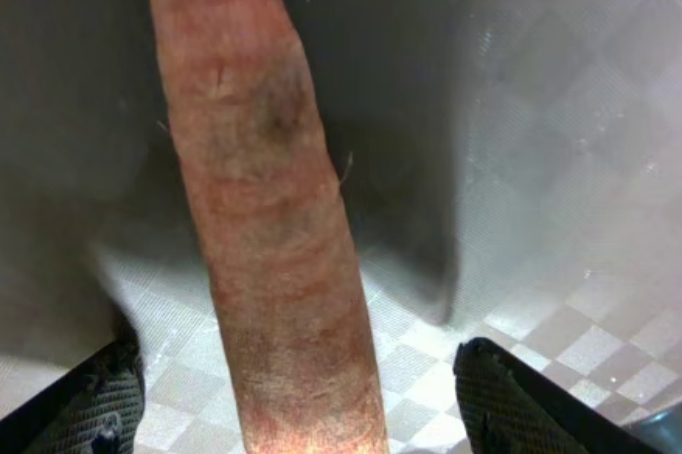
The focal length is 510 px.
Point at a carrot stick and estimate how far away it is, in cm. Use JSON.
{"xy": [263, 185], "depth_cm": 6.0}
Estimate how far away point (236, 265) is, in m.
0.065
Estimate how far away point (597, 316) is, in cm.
10.9
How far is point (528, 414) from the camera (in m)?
0.070
